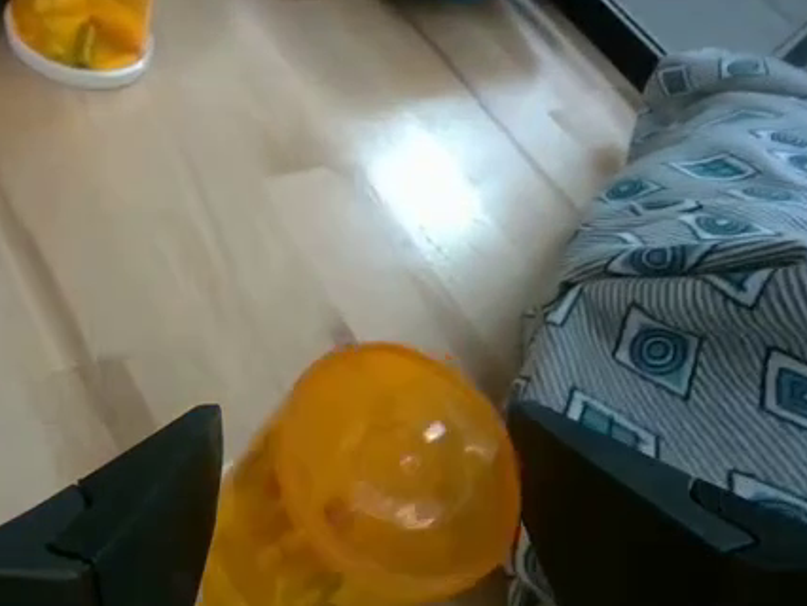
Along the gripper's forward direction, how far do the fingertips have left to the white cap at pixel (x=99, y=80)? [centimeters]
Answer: 11.7 cm.
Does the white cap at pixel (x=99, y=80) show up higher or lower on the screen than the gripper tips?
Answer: Higher.
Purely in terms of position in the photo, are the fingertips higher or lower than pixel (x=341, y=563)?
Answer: Higher.
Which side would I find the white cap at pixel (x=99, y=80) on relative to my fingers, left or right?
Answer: Left.
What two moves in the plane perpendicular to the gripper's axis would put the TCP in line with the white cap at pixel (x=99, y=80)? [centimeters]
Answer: Left 8.2 cm, up 6.4 cm.
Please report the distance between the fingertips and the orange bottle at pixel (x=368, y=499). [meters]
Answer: 0.015 m.
